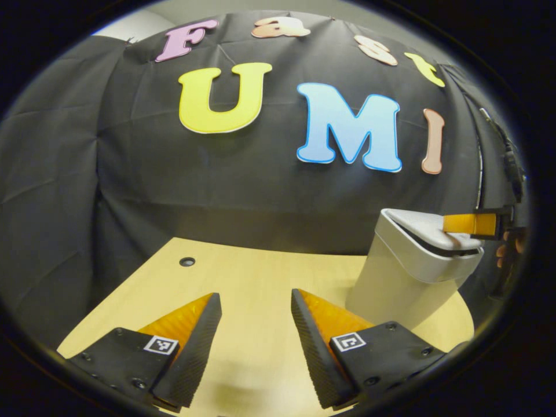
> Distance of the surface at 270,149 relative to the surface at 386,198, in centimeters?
~46.0 cm
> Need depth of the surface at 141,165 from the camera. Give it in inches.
~22.2 in
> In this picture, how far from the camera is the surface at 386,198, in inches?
~23.8 in
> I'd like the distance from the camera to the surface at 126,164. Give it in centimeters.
~56.0 cm
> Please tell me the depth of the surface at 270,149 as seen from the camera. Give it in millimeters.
~553 mm
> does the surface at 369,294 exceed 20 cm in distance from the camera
yes
